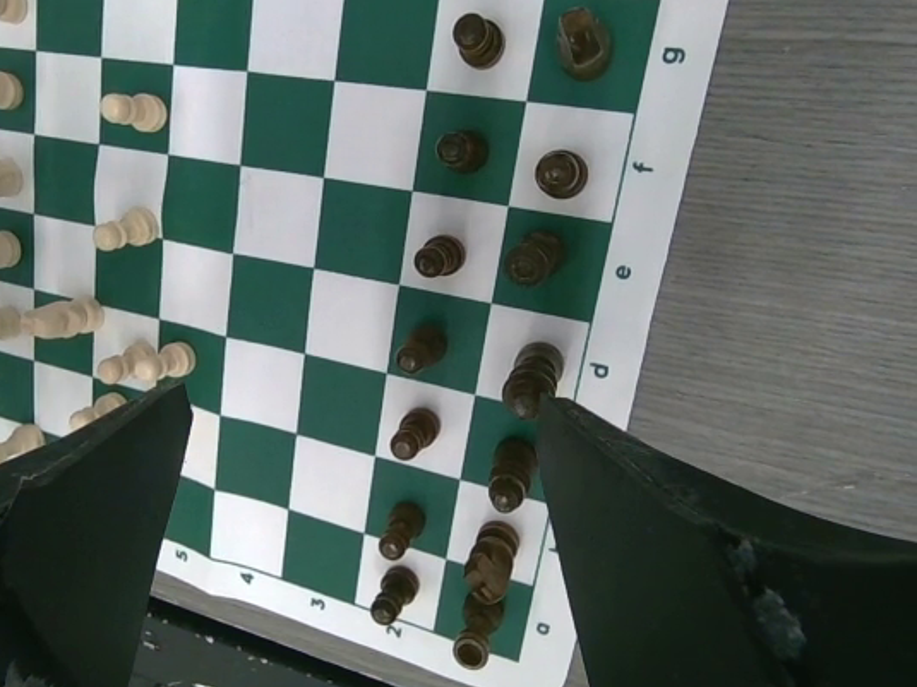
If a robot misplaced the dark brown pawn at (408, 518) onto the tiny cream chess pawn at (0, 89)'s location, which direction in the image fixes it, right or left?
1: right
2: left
1
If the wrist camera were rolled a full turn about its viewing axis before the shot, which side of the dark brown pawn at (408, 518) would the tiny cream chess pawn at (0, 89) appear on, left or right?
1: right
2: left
2
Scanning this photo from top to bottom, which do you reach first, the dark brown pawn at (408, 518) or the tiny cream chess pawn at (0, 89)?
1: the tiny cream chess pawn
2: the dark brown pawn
1
